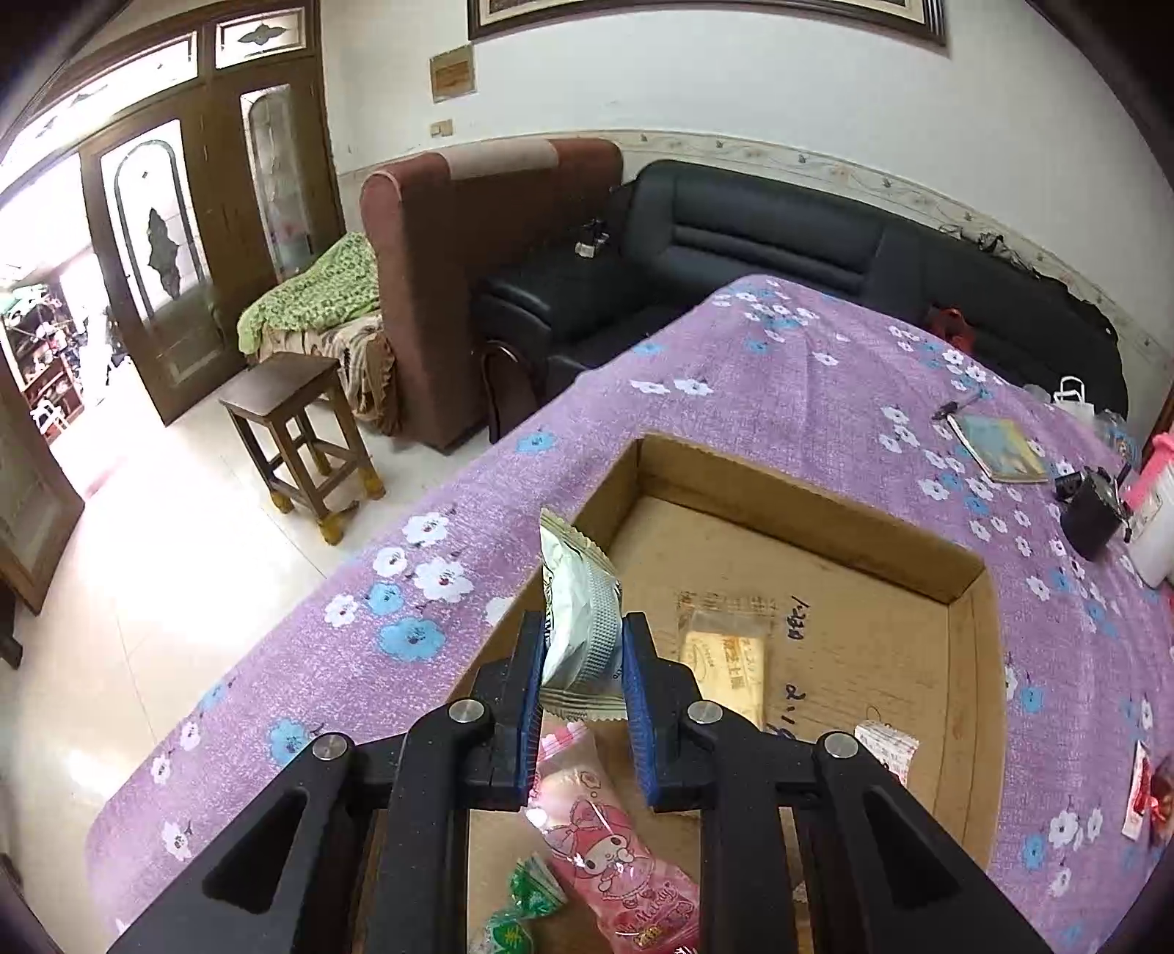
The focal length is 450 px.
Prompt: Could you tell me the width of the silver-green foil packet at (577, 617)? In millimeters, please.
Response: 20 mm

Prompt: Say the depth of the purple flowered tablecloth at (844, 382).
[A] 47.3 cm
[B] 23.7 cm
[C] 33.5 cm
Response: [C]

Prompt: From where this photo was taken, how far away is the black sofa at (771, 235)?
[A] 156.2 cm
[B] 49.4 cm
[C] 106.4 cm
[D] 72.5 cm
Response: [C]

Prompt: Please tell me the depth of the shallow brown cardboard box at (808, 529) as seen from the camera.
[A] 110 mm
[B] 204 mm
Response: [B]

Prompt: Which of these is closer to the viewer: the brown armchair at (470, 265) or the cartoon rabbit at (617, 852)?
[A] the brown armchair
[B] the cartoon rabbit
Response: [B]

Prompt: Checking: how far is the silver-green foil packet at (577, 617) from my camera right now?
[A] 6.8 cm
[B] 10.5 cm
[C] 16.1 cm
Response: [B]

